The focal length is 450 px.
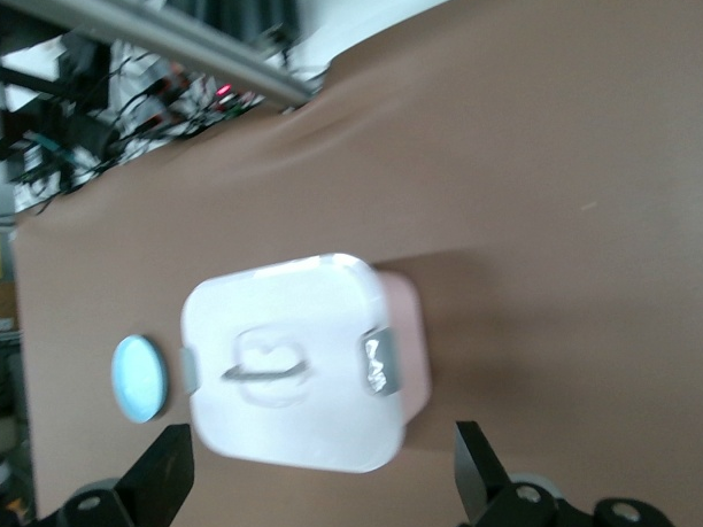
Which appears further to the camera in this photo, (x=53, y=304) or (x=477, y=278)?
(x=53, y=304)

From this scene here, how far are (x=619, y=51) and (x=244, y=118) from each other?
562 millimetres

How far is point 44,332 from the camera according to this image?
1253 mm

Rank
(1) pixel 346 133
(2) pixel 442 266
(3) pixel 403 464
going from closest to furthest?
(2) pixel 442 266 → (3) pixel 403 464 → (1) pixel 346 133

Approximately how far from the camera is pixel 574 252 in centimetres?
48.9

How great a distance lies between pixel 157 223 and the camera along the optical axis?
92.6 centimetres

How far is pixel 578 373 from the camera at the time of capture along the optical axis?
1.603 ft

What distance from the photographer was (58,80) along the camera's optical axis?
104.3cm

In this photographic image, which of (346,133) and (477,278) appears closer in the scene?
(477,278)

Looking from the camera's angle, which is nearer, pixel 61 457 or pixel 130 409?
pixel 130 409

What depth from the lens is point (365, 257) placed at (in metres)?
0.64

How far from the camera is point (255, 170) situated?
0.76 m

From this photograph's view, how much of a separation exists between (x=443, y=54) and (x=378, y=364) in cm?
39.9

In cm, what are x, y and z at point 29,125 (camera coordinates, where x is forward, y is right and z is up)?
(112.7, -81.9, 35.1)

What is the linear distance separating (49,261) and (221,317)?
921 mm

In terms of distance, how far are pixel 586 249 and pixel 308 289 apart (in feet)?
1.01

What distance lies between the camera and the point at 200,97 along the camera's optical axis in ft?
2.73

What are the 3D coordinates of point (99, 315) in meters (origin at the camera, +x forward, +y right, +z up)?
(1.074, -0.613, -0.126)

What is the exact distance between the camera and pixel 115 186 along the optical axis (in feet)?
3.34

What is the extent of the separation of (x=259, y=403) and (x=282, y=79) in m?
0.44

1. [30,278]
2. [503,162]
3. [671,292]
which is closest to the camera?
[671,292]

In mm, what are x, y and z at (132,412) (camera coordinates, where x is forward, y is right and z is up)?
(966, -480, -328)
